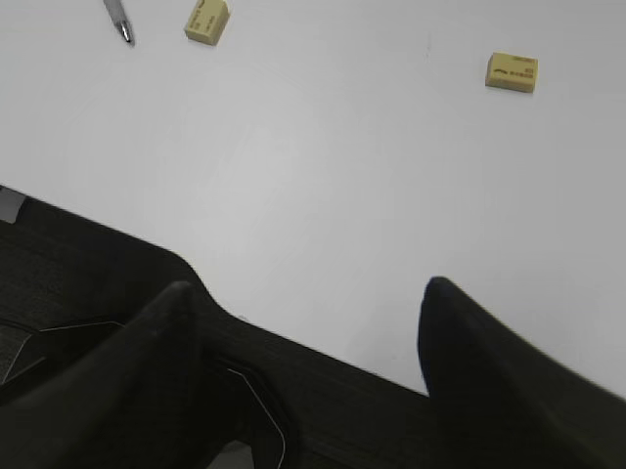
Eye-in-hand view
Relative to the TCP, is the pen off to the right? Return a boolean.
=> false
Relative to the TCP, is the eraser seen at (512,72) off to the right? Return a boolean.
=> true
Going 53cm along the direction the fingers point: short of the eraser seen at (512,72) still? Return a boolean.
=> false
In gripper-forward terms, how far away is the pen from the tips (cm)?
=> 28.8cm
My hand camera: how far up or down to the pen from my aim (cm)?
=> 4.8cm up
What up/down adjustment of the end effector, in its own frame, centers it on the eraser seen at (512,72) (cm)?
=> 2.5cm up
